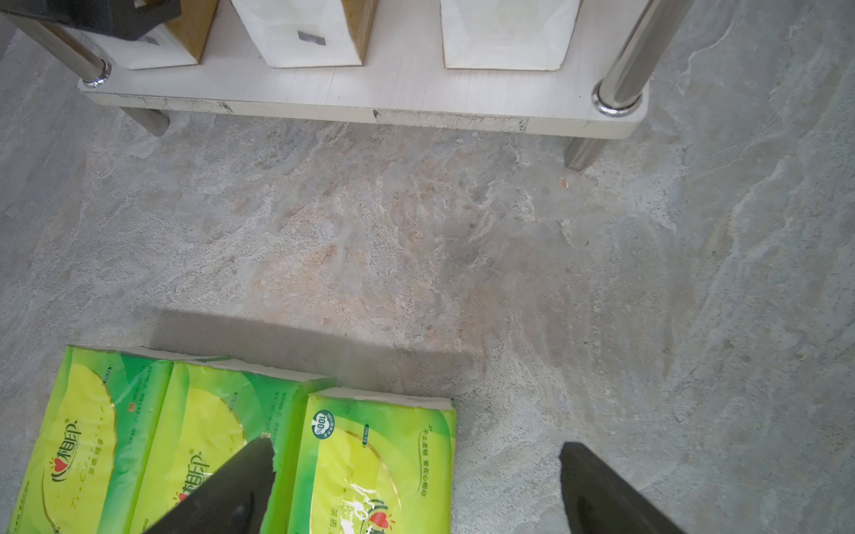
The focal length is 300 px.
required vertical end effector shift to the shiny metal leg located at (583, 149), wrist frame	Up by 0.070 meters
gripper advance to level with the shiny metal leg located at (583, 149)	0.204 meters
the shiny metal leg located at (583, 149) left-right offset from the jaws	Right by 0.137 meters
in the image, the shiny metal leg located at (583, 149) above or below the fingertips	Above
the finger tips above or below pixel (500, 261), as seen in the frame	Below
